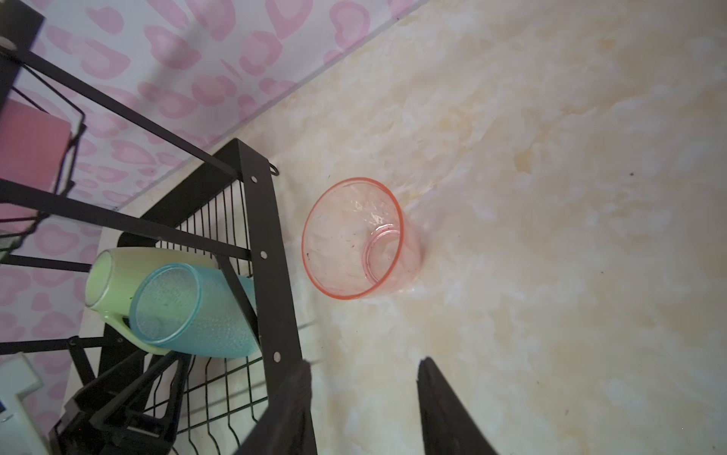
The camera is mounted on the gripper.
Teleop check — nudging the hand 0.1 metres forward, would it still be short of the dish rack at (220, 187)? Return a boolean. True
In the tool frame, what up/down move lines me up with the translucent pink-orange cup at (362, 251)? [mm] Go 58 millimetres down.
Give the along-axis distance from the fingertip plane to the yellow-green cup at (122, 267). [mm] 157 millimetres from the fingertips.
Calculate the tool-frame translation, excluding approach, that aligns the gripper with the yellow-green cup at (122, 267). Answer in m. It's 0.243 metres left and 0.063 metres down.
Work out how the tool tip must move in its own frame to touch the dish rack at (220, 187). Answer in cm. Move 20.9 centimetres left, 3.2 centimetres down and 31.0 centimetres forward.
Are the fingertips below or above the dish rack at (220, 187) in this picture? In the picture, the fingertips are below the dish rack at (220, 187).
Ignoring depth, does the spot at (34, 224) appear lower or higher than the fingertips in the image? In the image, the spot at (34, 224) appears higher than the fingertips.
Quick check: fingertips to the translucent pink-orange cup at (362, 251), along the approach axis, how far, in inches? Roughly 6.9 inches.
